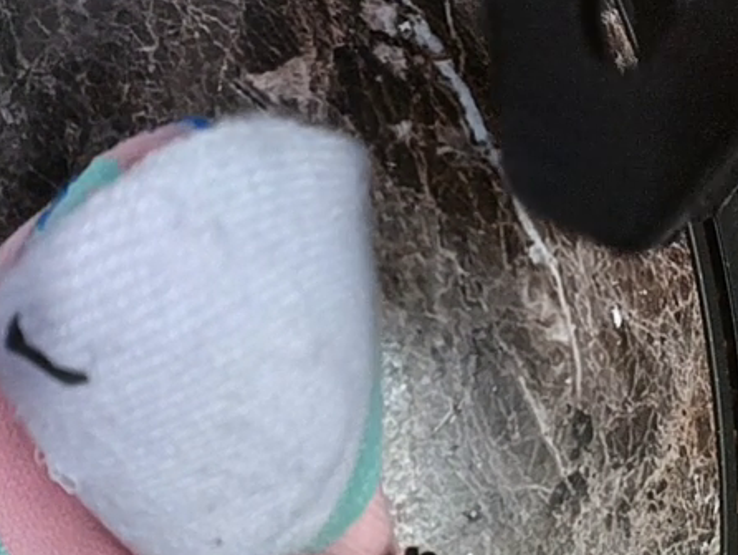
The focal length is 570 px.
When the spot at pixel (52, 516) and the spot at pixel (340, 110) are compared by camera distance, the farther is the spot at pixel (340, 110).
From the viewpoint of this photo, the spot at pixel (288, 52) is 5 in away.
The depth of the spot at pixel (212, 93) is 5 in.
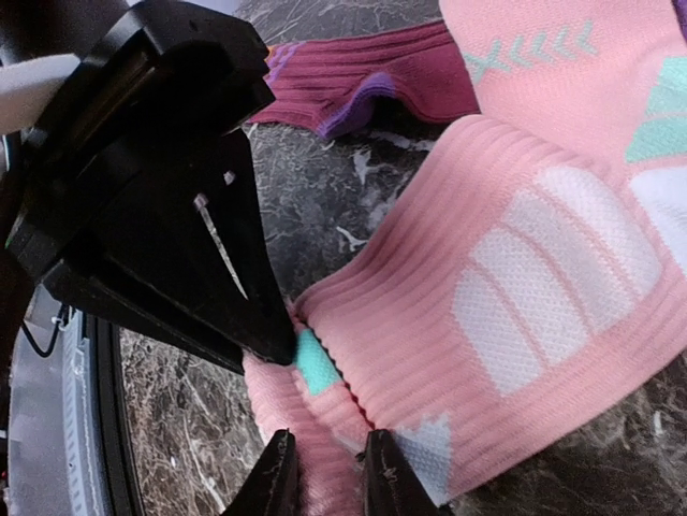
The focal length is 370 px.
When the spot at pixel (630, 297) and the spot at pixel (261, 114) are compared by camera distance, the farther is the spot at pixel (261, 114).
From the viewpoint of this photo, the spot at pixel (316, 416) is 4 in away.
The depth of the spot at pixel (288, 242) is 6 in.
